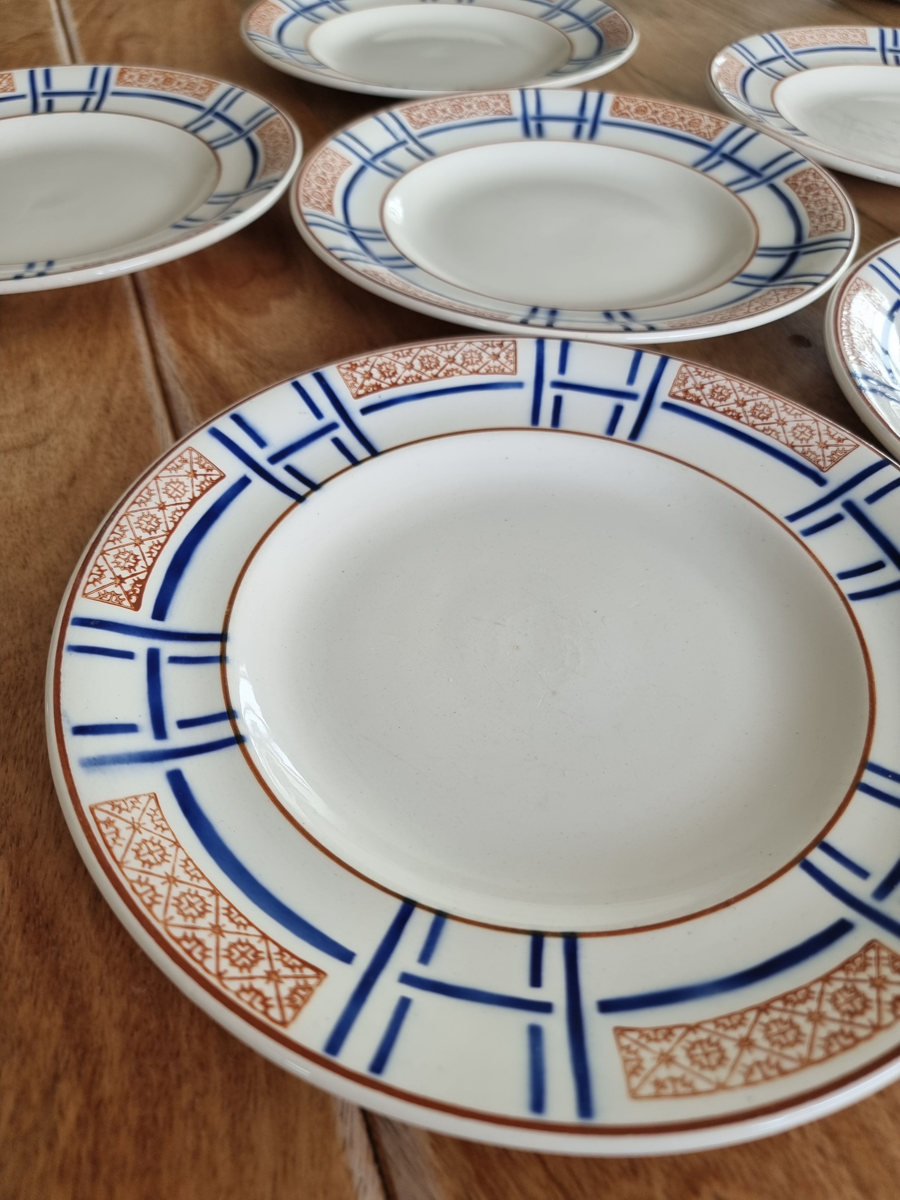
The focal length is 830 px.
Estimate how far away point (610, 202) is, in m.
0.35
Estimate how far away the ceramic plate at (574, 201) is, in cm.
37.0
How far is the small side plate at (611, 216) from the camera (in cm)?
37.0
